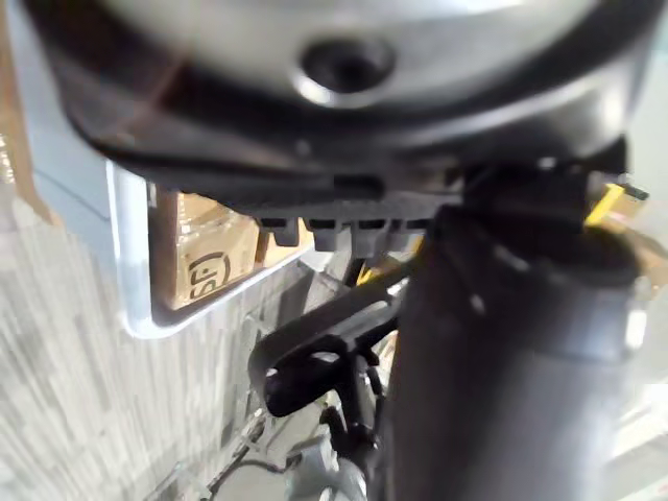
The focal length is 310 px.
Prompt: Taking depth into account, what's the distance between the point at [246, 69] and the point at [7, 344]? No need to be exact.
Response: 1189 mm

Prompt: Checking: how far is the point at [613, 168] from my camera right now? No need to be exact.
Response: 50 mm

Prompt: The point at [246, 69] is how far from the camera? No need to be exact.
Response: 42 mm

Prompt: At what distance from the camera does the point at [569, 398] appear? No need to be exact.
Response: 43 mm

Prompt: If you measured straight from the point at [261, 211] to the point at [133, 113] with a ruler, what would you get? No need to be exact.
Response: 39 mm

